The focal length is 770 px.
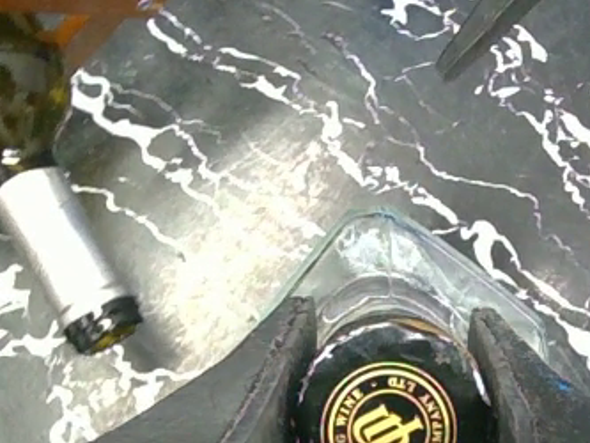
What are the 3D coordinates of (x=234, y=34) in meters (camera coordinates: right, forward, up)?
(-0.031, 0.420, 0.100)

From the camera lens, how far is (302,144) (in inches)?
16.01

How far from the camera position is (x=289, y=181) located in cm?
40.1

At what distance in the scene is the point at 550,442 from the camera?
0.253 feet

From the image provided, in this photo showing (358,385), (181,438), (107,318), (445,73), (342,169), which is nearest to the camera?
(181,438)

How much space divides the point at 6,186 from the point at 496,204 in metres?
0.239

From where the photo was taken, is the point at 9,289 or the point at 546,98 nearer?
the point at 9,289

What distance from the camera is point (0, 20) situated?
0.998ft

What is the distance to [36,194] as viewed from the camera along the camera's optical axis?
298 millimetres

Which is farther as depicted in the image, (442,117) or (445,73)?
(442,117)

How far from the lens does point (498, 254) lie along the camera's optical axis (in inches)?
15.66

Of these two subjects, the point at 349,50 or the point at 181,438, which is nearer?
the point at 181,438

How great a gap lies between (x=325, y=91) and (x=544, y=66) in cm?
12.9

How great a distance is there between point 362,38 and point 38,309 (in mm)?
217

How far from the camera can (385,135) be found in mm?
411

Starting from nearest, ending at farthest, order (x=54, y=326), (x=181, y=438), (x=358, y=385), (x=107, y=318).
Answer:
(x=181, y=438) → (x=358, y=385) → (x=107, y=318) → (x=54, y=326)

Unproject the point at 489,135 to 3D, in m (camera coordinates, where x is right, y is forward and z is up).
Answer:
(0.108, 0.414, 0.048)

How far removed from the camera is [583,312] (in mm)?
392

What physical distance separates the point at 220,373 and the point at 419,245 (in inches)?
11.62

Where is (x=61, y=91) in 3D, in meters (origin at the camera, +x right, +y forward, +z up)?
(-0.092, 0.323, 0.052)

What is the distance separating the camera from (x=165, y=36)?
16.43 inches

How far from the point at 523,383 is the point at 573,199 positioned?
33.7 centimetres

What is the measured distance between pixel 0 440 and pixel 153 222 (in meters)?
0.119
